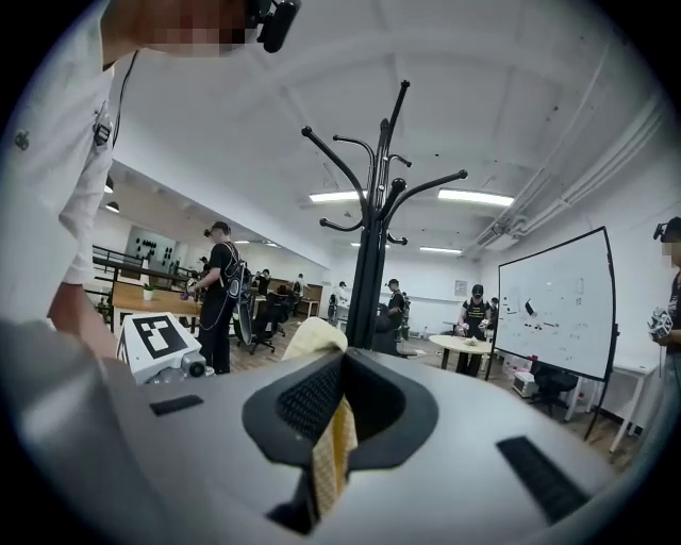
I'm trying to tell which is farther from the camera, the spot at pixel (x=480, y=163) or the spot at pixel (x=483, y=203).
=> spot at pixel (x=483, y=203)
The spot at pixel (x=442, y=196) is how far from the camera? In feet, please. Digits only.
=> 7.0
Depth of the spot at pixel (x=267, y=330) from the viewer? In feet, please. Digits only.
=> 8.2
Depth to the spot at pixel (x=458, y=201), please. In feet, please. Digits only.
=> 9.7
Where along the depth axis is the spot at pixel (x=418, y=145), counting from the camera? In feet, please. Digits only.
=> 7.1
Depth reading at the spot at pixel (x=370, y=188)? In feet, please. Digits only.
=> 1.1
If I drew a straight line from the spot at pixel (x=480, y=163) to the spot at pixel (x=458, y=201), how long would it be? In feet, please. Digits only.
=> 3.3
